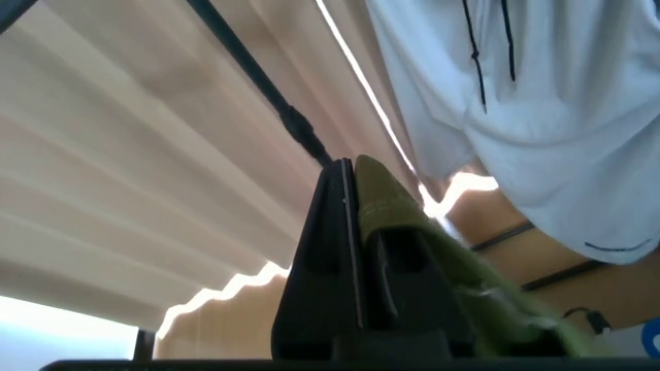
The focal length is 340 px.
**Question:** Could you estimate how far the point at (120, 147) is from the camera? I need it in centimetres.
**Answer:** It's about 71.5 cm away.

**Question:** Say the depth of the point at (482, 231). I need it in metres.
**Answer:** 1.048 m from the camera.

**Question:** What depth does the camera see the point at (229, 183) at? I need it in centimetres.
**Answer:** The depth is 83.9 cm.

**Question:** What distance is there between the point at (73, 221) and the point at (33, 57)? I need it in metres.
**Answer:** About 0.462 m apart.

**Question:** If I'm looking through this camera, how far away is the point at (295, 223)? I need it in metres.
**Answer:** About 1.016 m from the camera.

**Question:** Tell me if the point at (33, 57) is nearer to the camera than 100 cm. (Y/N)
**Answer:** Y

